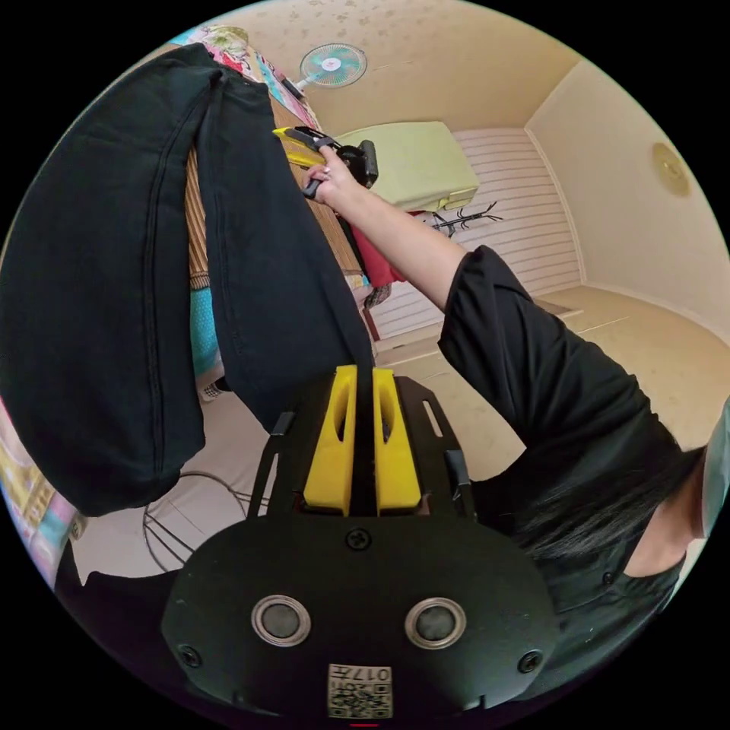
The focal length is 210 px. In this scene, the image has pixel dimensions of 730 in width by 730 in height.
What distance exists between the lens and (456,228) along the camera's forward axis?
6.629ft

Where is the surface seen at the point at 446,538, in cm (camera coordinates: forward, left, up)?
(4.5, -2.1, -4.5)

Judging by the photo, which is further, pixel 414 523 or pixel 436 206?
pixel 436 206

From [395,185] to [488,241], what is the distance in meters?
1.285

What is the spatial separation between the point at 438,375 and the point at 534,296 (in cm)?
206.4

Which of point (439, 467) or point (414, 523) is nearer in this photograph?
point (414, 523)

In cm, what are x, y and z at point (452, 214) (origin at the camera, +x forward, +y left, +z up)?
(196.5, -95.5, 181.2)

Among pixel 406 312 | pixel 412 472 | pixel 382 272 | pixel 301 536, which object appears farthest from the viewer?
pixel 406 312

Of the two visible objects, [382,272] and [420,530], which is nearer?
[420,530]

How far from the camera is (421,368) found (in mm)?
1699

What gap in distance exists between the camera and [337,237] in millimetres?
628

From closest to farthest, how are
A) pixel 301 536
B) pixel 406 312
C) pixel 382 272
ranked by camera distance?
pixel 301 536 < pixel 382 272 < pixel 406 312

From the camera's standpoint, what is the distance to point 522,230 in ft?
6.204

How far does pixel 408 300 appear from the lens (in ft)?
8.889

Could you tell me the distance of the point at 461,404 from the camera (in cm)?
108.2

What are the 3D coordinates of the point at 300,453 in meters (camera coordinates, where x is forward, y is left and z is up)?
(0.073, 0.025, -0.030)

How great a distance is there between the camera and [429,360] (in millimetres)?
1775

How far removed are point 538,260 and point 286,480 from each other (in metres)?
3.275

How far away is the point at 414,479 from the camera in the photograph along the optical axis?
67 millimetres

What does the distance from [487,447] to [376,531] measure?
2.947ft

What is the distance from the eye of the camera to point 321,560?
0.133 ft

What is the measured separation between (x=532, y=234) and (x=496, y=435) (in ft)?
8.939

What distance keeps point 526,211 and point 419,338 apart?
2.252 metres
